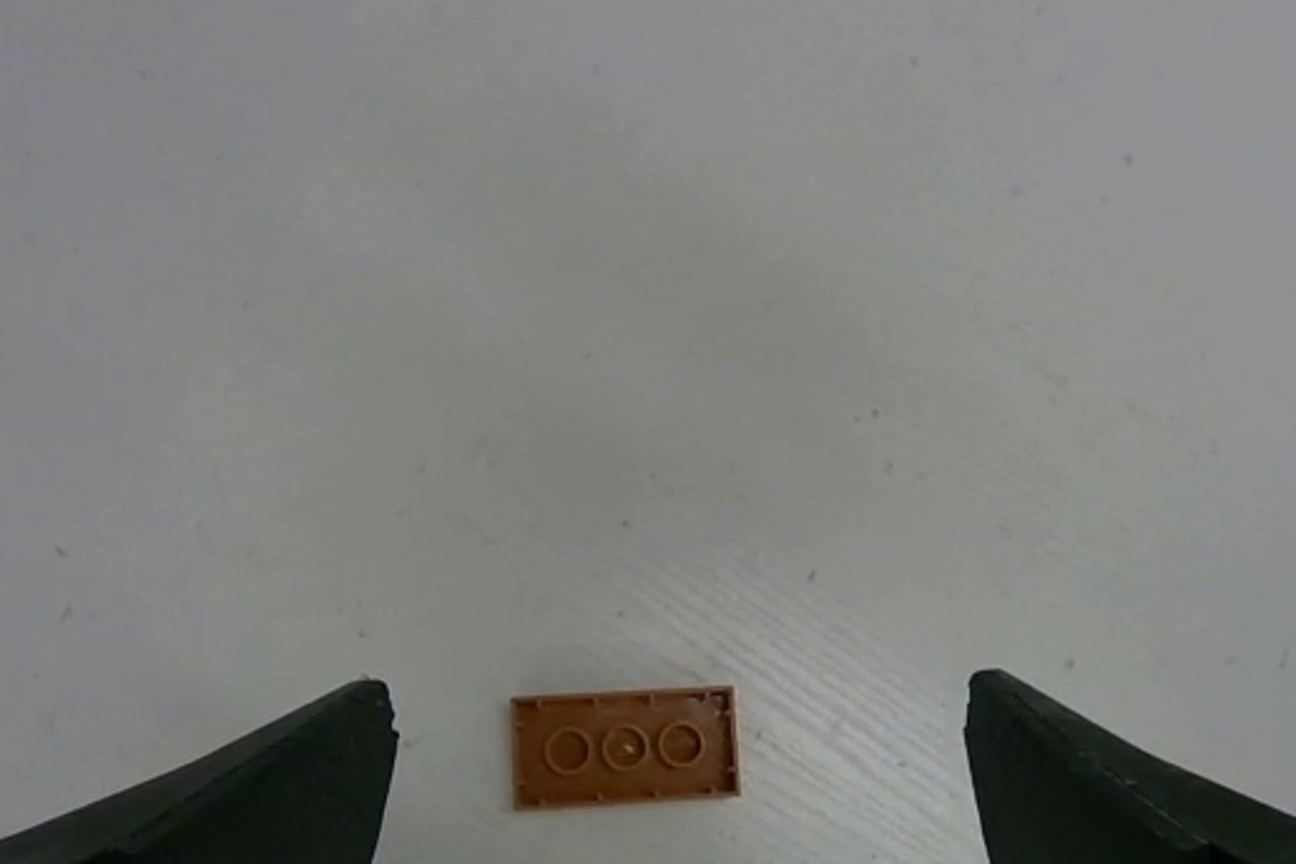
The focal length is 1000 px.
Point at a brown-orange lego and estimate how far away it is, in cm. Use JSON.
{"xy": [594, 749], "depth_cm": 28.3}
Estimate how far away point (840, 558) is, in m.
0.312
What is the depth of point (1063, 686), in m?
0.312
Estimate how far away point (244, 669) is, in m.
0.283
